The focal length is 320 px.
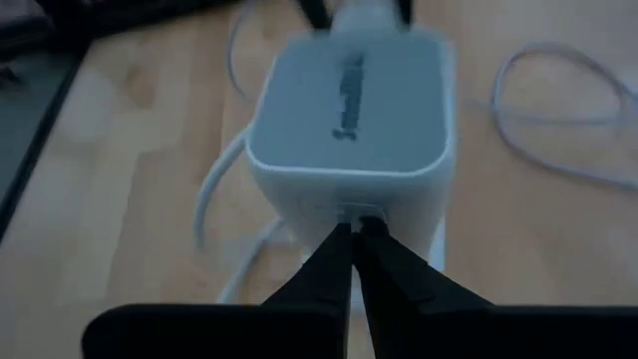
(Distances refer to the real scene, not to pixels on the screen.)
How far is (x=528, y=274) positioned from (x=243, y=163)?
8.91 inches

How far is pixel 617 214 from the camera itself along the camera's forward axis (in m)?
0.204

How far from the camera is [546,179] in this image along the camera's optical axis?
0.739 ft

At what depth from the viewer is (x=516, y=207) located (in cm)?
21.9

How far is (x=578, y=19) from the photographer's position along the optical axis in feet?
0.986

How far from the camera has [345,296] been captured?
0.059m

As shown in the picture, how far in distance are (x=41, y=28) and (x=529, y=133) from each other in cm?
58.9

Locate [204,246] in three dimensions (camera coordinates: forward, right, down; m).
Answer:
(0.246, -0.090, 0.051)

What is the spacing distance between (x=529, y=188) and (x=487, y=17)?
0.200 metres

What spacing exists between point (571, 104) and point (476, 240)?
0.146 meters

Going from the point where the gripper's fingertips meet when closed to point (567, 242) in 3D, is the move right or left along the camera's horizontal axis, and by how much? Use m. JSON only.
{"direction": "right", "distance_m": 0.145}

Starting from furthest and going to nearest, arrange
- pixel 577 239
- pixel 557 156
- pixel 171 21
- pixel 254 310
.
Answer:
pixel 171 21
pixel 557 156
pixel 577 239
pixel 254 310

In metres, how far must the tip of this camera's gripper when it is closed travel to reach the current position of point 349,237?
0.020

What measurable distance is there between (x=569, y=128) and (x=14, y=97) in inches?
23.81

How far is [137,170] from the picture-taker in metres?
0.302

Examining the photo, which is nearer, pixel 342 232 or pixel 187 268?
pixel 342 232

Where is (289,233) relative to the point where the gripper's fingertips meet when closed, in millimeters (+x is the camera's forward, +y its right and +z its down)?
(131, -35, 21)

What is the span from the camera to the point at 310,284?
0.063 metres

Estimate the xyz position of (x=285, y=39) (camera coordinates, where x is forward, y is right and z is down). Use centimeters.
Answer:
(36.6, -4.2, -16.1)

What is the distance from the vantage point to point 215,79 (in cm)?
35.1

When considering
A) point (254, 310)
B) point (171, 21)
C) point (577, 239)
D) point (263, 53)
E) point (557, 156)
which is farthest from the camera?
point (171, 21)

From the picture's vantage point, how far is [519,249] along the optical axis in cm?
20.4

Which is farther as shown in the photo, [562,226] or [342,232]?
[562,226]

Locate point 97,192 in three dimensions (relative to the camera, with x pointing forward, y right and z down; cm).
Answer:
(29.6, -20.9, 1.1)

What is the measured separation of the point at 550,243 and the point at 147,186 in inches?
12.47

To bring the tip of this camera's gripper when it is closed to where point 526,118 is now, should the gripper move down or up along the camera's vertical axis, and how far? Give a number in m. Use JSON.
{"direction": "up", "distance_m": 0.068}
